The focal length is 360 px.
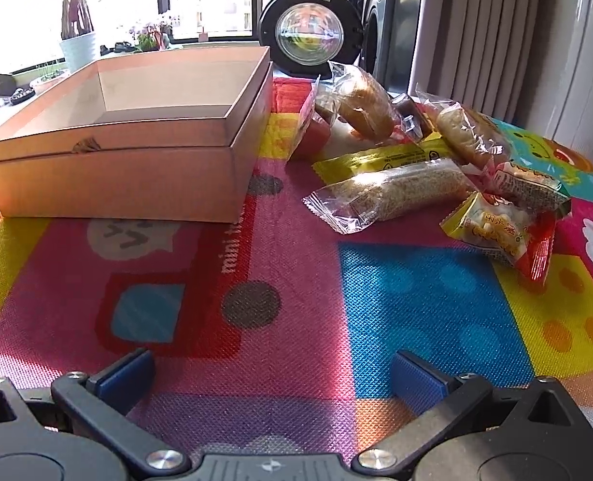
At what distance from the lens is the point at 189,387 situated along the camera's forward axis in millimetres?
141

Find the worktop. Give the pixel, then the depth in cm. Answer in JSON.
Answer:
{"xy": [436, 300], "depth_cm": 18.4}

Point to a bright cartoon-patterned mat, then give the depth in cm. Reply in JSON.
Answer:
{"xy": [179, 281], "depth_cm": 18.5}

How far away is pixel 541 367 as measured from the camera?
0.151 meters

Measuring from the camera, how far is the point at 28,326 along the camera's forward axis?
0.503ft

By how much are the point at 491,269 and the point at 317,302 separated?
11.6cm

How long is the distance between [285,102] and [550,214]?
0.945 feet

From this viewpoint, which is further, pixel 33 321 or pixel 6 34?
pixel 6 34

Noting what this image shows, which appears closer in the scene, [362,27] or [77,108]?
[77,108]

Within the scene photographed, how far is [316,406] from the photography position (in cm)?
13.8

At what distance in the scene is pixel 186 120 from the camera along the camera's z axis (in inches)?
6.89

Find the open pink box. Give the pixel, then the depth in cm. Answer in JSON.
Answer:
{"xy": [150, 135], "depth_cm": 18.0}

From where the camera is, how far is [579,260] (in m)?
0.218

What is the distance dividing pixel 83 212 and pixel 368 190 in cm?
18.7

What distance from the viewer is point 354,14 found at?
145.6 cm

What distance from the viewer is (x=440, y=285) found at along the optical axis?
19.2 cm

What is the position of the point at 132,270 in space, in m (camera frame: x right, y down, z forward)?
(-0.093, 0.016, 0.189)

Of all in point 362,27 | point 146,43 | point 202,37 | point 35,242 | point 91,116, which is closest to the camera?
point 35,242

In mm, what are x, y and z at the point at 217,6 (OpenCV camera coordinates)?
(-537, -1724, 2183)

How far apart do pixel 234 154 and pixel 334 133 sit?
0.120 metres
